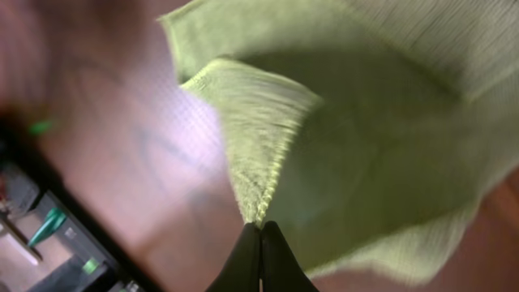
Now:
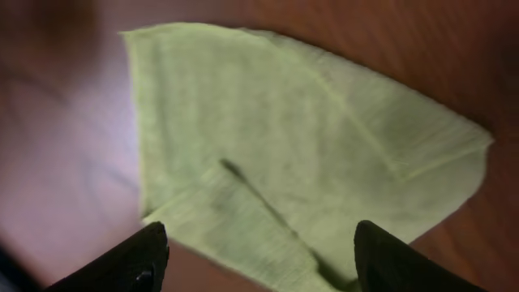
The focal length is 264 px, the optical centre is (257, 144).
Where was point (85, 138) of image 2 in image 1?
[139, 112]
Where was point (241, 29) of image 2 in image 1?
out of view
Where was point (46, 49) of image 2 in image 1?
[105, 38]
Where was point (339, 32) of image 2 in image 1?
out of view
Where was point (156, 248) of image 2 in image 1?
on the gripper
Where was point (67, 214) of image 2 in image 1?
[130, 180]
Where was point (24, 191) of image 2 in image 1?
[98, 162]
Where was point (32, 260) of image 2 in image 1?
[108, 220]
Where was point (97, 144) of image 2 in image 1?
[149, 117]
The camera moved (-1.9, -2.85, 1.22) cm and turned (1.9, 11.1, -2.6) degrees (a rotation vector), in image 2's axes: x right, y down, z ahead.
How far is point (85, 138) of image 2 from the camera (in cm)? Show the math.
Match in image 1: (139, 112)
Lens distortion: small
Without the rotation = (139, 112) rotated by (-1.9, -11.1, 2.6) degrees = (73, 111)
Shift in y = 111 - 138 = -27 px
Pixels from centre = 111 - 144 = -33 px
Depth = (focal length * move down - pixels from centre * move ahead) / shift = (264 * (-2.85) - (-33) * 1.22) / (-27) = (-752.4 - (-40.26)) / (-27) = -712.14 / (-27) = 26.4 cm
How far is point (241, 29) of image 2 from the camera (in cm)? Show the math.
Match in image 1: out of view, so can't triangulate
Depth: about 21.6 cm
